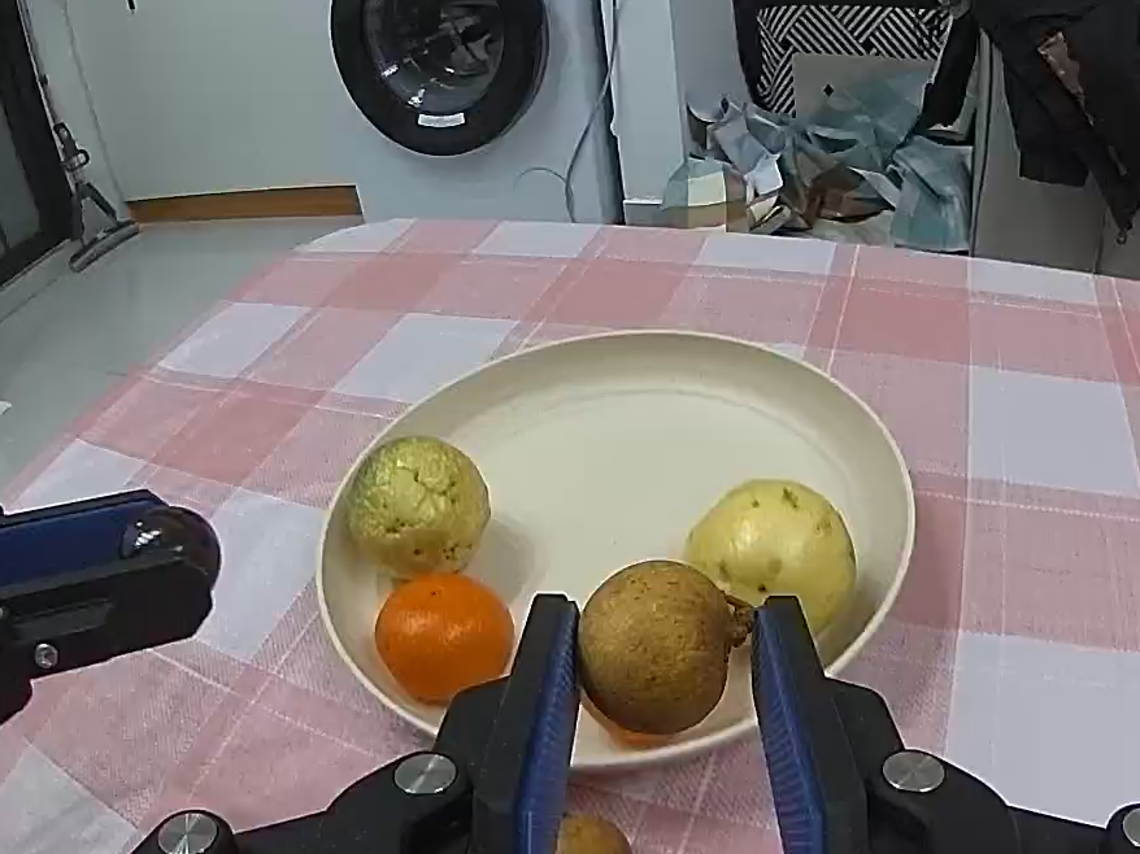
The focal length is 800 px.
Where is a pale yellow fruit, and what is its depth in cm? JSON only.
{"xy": [777, 552], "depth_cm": 19.5}
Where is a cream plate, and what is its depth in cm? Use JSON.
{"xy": [679, 428], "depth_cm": 30.3}
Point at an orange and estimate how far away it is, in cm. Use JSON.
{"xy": [446, 636], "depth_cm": 20.3}
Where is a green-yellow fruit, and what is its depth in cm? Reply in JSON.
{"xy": [416, 506], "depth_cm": 23.0}
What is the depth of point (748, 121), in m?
1.379
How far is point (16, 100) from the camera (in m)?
1.540
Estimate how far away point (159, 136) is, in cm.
174.7
